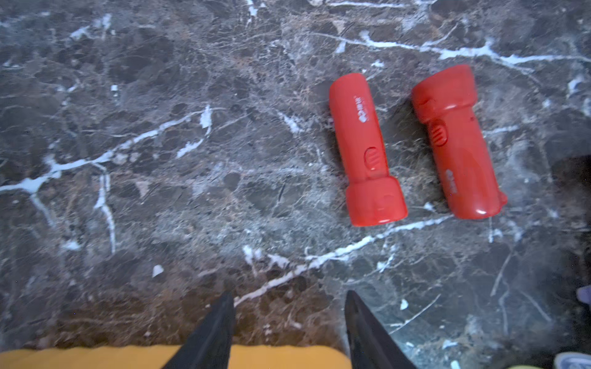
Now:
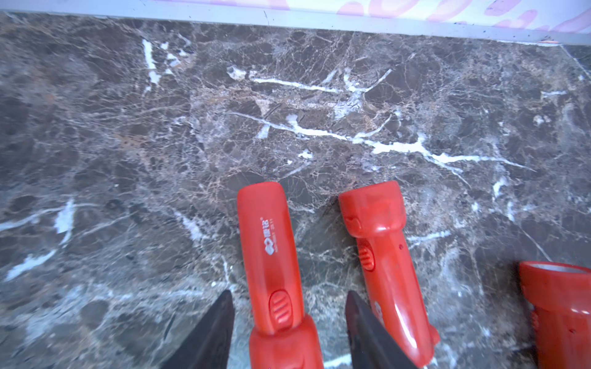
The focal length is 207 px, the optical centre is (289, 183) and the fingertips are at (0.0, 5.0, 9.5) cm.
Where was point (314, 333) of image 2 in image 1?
[397, 184]
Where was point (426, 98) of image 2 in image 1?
[495, 3]
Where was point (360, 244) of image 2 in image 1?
[433, 125]
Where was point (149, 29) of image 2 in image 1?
out of view
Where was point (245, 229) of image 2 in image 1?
[339, 109]
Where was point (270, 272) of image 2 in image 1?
[364, 135]
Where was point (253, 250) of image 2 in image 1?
[348, 122]
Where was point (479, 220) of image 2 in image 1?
[550, 116]
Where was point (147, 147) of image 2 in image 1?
[253, 65]
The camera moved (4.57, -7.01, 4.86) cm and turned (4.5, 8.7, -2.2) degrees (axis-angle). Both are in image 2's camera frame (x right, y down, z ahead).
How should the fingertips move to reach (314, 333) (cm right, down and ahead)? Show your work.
In image 1: (397, 184)
Lens distortion: small
Corrected for the turn = (397, 184) rotated by (-4.5, -8.7, 2.2) degrees = (360, 203)
Disparity in y = 203 − 333 = -130 px
Pixels from centre = 203 − 183 = 20 px
Depth = (focal length × move down − pixels from centre × move ahead) / disparity = (207 × (-7.01) − 20 × 4.86) / (-130) = (-1451.07 − 97.2) / (-130) = -1548.27 / (-130) = 11.9 cm
Right of the camera ≈ 1.4 cm
Down from the camera ≈ 8.1 cm
Offset = (right, down, depth) − fingertips = (1.4, 8.1, 11.9) − (0.0, 5.0, 9.5) = (1.4, 3.1, 2.4) cm
If I closed now, would that point be between the fingertips? no
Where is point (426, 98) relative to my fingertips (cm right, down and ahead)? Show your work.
In image 1: (495, 3)
Lens distortion: small, but non-square pixels can throw off triangulation
Estimated depth ≈ 21.5 cm
Right of the camera ≈ 14.3 cm
Down from the camera ≈ -8.3 cm
Offset = (right, down, depth) − fingertips = (14.3, -8.3, 21.5) − (0.0, 5.0, 9.5) = (14.3, -13.3, 12.0) cm
If I closed now, would that point be between the fingertips? no
